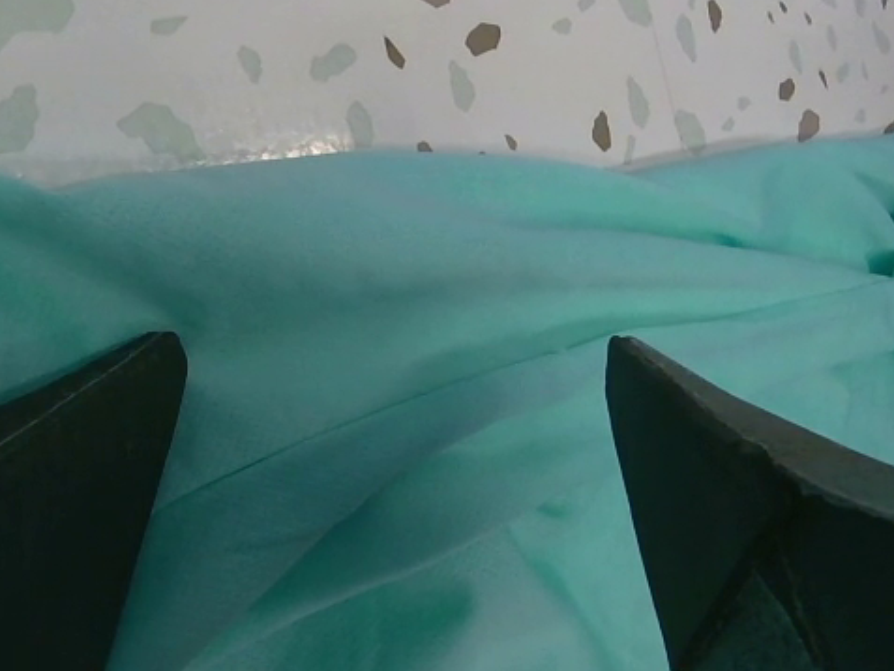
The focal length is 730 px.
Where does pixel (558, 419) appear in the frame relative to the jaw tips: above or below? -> below
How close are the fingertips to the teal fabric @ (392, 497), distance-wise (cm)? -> 4.5 cm
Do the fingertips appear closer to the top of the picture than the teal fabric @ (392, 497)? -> yes
